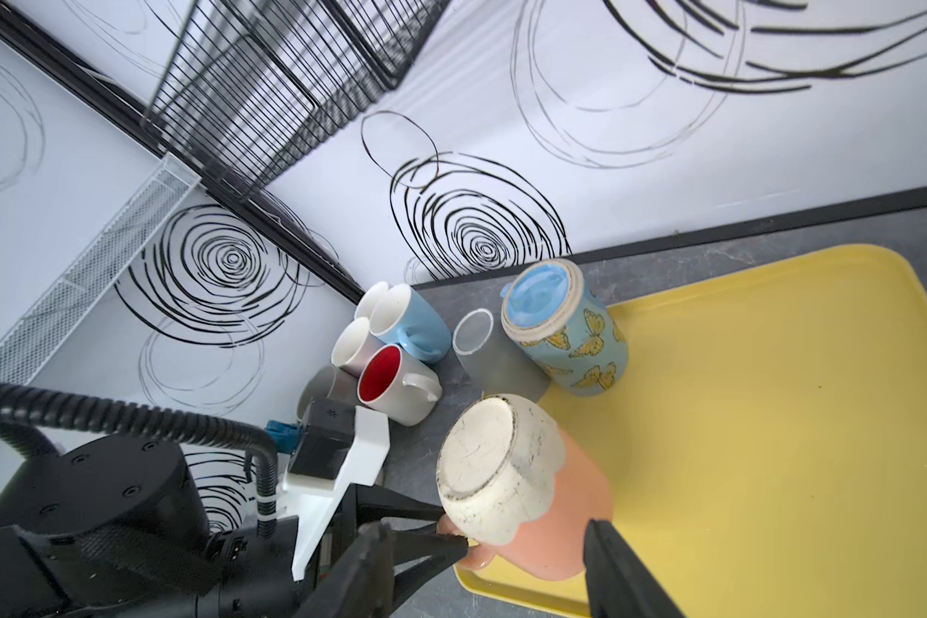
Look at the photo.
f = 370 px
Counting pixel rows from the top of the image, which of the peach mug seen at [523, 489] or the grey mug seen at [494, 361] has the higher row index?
the peach mug

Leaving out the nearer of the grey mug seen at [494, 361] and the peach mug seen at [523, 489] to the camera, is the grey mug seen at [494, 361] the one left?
yes

